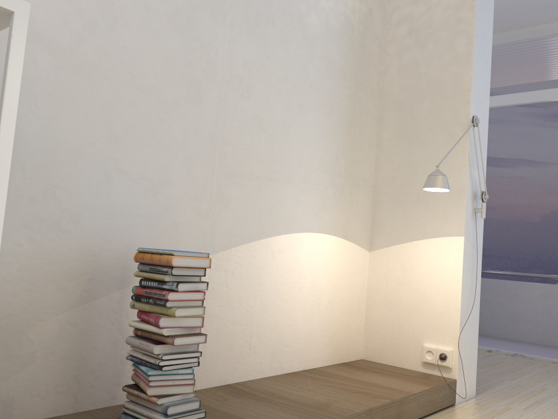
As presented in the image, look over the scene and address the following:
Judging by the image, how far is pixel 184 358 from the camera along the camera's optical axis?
2.08 m

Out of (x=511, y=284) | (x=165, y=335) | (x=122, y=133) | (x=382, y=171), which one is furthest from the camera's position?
(x=511, y=284)

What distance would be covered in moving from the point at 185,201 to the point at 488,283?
551cm

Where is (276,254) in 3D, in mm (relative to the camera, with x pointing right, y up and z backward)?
(-14, -263, -3171)

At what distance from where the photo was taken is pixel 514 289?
6.79 meters

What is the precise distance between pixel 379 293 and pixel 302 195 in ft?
3.44

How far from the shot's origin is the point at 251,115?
2996 millimetres

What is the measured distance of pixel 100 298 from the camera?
229 cm

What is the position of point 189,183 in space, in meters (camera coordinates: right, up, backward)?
(-0.44, 0.13, -2.66)

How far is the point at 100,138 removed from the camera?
2.29 m

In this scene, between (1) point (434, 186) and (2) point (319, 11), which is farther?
(2) point (319, 11)

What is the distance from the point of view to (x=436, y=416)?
3144 mm

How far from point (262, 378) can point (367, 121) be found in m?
1.98

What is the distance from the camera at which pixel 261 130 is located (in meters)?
3.06

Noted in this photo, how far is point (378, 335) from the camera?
3.85 meters

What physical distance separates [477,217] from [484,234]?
6650 millimetres

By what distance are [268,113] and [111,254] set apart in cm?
127

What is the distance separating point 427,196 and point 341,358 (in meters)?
1.27

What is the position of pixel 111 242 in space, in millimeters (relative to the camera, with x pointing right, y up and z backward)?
(-726, -143, -2334)

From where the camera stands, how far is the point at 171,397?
2.05 m

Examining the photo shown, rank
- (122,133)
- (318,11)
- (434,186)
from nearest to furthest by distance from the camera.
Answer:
(122,133) < (434,186) < (318,11)

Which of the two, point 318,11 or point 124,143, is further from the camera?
point 318,11

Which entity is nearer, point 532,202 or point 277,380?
point 277,380
